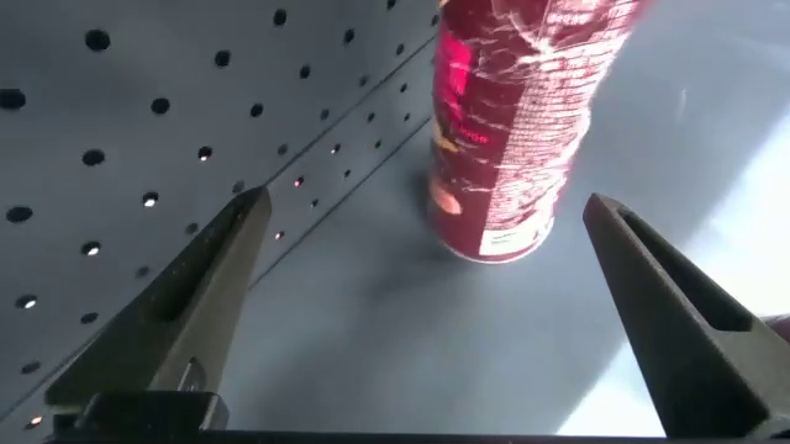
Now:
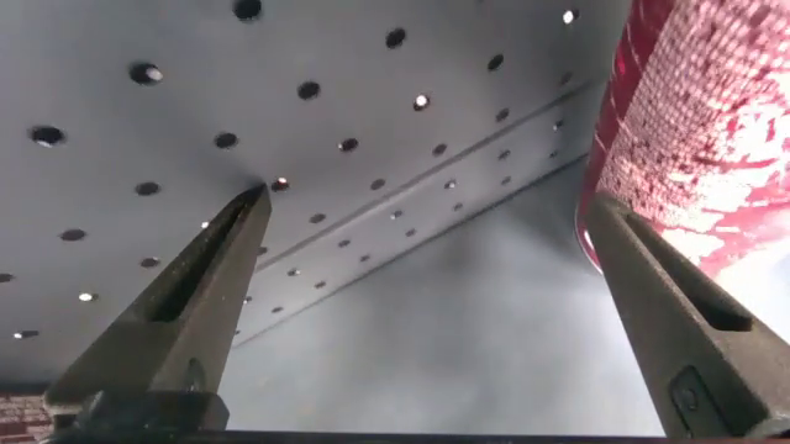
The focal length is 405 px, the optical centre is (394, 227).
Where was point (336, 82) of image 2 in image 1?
[182, 97]
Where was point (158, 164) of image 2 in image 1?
[29, 187]
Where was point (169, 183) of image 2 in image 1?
[42, 205]
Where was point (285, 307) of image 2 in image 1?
hidden
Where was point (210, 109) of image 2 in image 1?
[75, 128]
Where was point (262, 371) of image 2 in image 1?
hidden
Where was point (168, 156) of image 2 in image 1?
[39, 177]
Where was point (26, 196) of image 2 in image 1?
out of view
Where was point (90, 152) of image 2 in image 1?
out of view
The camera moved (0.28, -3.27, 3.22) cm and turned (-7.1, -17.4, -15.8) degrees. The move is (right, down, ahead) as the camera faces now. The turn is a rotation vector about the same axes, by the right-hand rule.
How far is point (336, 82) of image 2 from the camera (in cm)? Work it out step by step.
In image 1: (182, 97)
Lens distortion: small
With the camera's turn undone = (182, 97) rotated by (7.1, 17.4, 15.8) degrees = (359, 19)
Shift in y = 19 - 82 = -63 px
Pixels from centre = 19 - 227 = -208 px
Depth = (focal length · move down - pixels from centre · move ahead) / shift = (405 · (-3.27) - (-208) · 3.22) / (-63) = (-1324.35 - (-669.76)) / (-63) = -654.59 / (-63) = 10.4 cm
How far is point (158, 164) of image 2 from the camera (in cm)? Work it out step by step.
In image 1: (29, 187)
Lens distortion: small
With the camera's turn undone = (29, 187) rotated by (7.1, 17.4, 15.8) degrees = (226, 79)
Shift in y = 79 - 164 = -85 px
Pixels from centre = 79 - 227 = -148 px
Depth = (focal length · move down - pixels from centre · move ahead) / shift = (405 · (-3.27) - (-148) · 3.22) / (-85) = (-1324.35 - (-476.56)) / (-85) = -847.79 / (-85) = 10.0 cm
